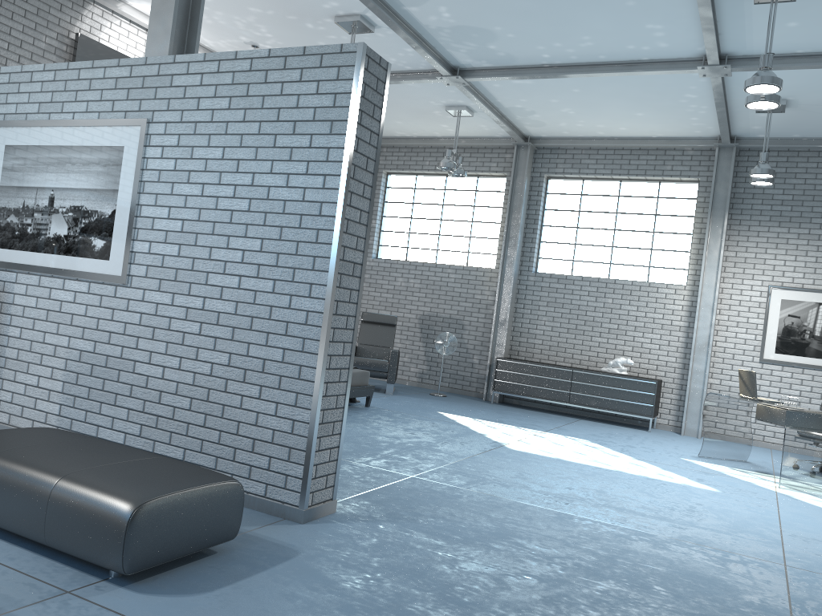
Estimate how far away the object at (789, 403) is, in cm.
660.8
